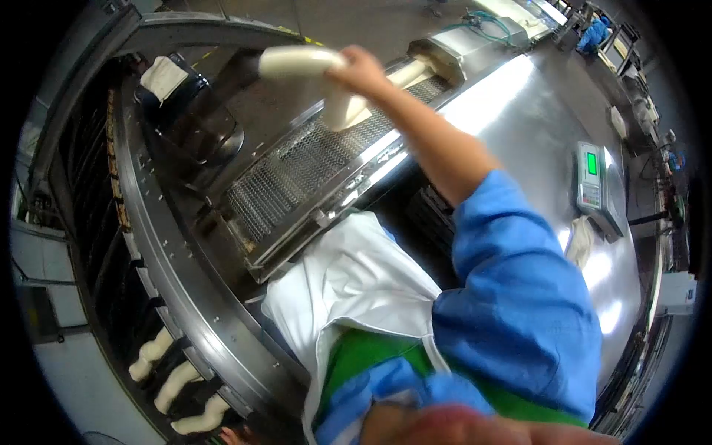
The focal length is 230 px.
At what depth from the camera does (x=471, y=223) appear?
226 millimetres

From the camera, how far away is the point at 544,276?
14.1 centimetres

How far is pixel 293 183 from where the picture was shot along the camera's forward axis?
1.632ft

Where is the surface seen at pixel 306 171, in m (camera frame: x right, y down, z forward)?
(-0.110, -0.117, 0.501)

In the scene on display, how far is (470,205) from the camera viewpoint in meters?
0.228

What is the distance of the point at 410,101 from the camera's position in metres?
0.266

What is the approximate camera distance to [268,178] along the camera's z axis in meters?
0.498

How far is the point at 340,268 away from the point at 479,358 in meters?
0.460

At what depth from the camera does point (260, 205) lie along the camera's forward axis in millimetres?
486

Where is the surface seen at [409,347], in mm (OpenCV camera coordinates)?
(61, 140, 223)

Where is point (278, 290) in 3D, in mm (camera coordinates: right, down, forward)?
(-217, 191, 594)

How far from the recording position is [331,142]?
20.17 inches

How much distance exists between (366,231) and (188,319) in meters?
0.498

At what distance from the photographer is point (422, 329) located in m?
0.239
